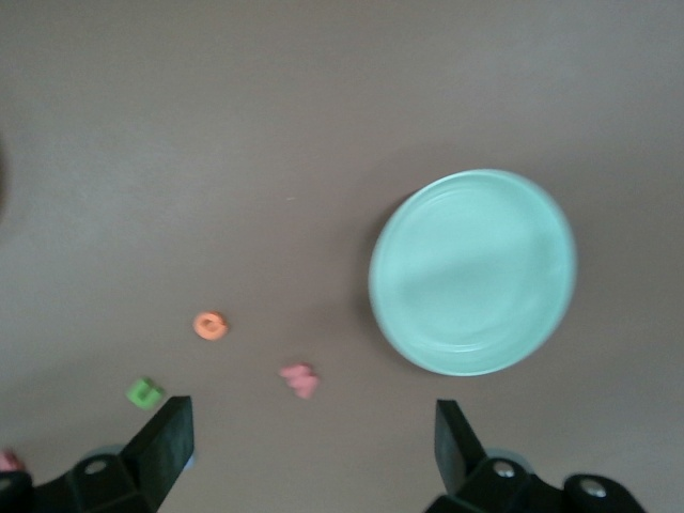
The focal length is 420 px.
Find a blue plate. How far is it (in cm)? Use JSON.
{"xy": [471, 280], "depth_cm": 41.3}
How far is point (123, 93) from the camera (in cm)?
35.8
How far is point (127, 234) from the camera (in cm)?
37.8
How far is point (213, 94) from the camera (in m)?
0.36
